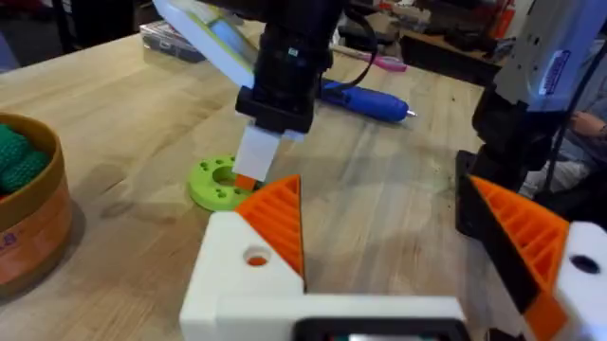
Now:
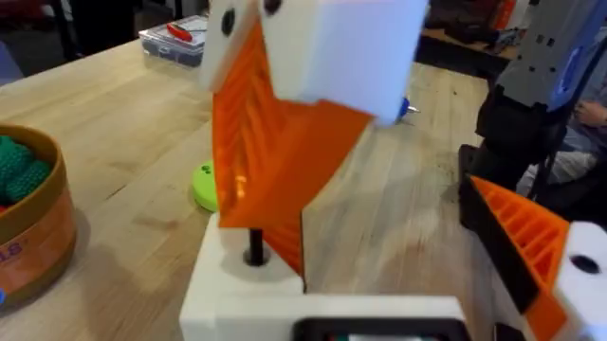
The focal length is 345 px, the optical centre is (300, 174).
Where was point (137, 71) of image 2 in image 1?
[138, 65]
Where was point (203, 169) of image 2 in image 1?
[201, 165]
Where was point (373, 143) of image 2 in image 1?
[371, 145]
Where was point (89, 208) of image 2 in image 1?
[85, 201]
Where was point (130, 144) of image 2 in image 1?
[128, 138]
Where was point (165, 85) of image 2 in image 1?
[165, 80]
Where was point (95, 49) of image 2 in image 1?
[93, 42]
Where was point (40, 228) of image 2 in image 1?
[36, 219]
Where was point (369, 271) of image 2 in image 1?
[365, 272]
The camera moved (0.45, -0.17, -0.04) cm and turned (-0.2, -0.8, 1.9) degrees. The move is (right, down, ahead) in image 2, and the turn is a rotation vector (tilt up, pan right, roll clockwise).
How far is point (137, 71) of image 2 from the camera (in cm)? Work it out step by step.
In image 1: (138, 65)
Lens distortion: small
With the camera's turn undone = (138, 65) rotated by (0.2, 0.8, -1.9) degrees = (140, 70)
Parallax in x = 140 - 137 = 3 px, too small to triangulate
Depth ~ 63.4 cm
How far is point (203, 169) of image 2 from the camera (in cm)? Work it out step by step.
In image 1: (201, 165)
Lens distortion: small
With the camera's turn undone = (201, 165) rotated by (0.2, 0.8, -1.9) degrees = (206, 167)
Parallax in x = 206 - 203 = 3 px, too small to triangulate
Depth ~ 41.4 cm
